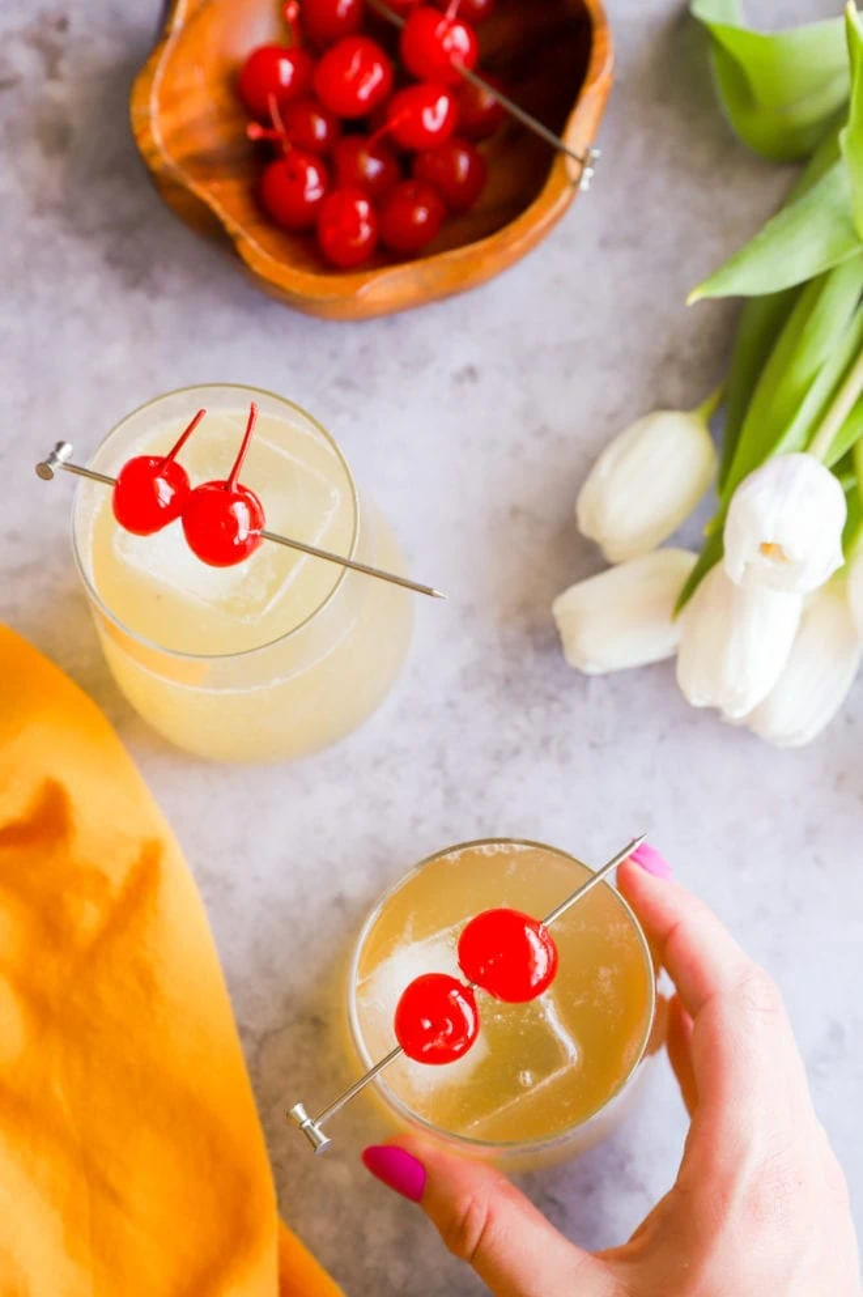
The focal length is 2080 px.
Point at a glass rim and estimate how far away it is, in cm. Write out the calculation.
Position in the image: (424, 1121)
Opposite edges: (442, 849), (541, 1149)
Span in pixels = √((541 − 442)² + (1149 − 849)²) = 316 px
Actual span ≈ 8.2 cm
Depth = focal length × actual span / span in pixels = 2080 × 8.2 / 316 = 54.0 cm
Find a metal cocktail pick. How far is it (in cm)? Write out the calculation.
Position in the image: (279, 540)
Opposite edges: (47, 458), (443, 595)
Span in pixels = √((443 − 47)² + (595 − 458)²) = 419 px
Actual span ≈ 10.1 cm
Depth = focal length × actual span / span in pixels = 2080 × 10.1 / 419 = 50.1 cm
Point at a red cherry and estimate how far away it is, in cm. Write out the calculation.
Position in the image: (225, 514)
Opposite edges: (212, 566), (253, 402)
Span in pixels = √((253 − 212)² + (566 − 402)²) = 169 px
Actual span ≈ 4.1 cm
Depth = focal length × actual span / span in pixels = 2080 × 4.1 / 169 = 50.5 cm
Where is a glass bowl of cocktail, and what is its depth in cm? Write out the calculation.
Position in the image: (253, 604)
Opposite edges: (147, 404), (327, 741)
Span in pixels = √((327 − 147)² + (741 − 404)²) = 382 px
Actual span ≈ 10.0 cm
Depth = focal length × actual span / span in pixels = 2080 × 10.0 / 382 = 54.5 cm
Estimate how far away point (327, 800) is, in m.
0.626
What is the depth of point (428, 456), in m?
0.640
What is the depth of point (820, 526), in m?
0.564
